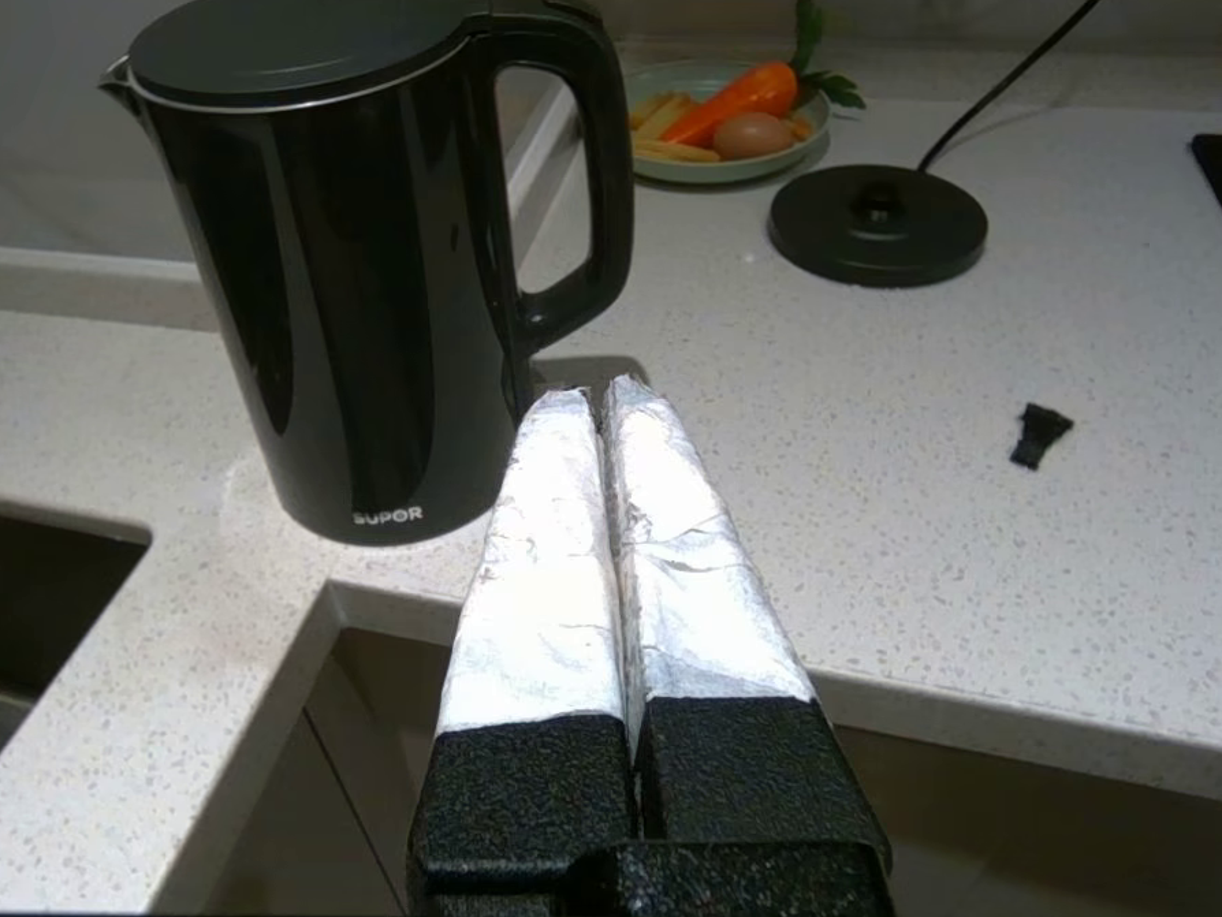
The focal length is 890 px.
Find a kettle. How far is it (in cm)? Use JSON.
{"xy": [300, 84], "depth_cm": 29.6}
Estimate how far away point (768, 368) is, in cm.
52.2
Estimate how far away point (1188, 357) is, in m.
0.501
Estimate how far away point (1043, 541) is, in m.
0.419
